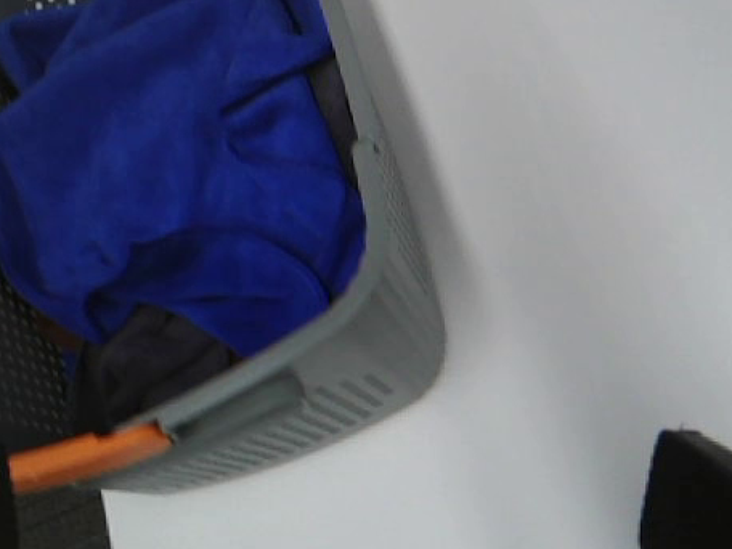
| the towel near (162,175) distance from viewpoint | 51.5 centimetres |
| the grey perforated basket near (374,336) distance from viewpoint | 35.6 centimetres |
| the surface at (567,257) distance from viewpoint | 48.7 centimetres |
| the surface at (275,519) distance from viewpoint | 48.2 centimetres |
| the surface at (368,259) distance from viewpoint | 31.2 centimetres |
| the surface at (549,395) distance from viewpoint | 46.2 centimetres |
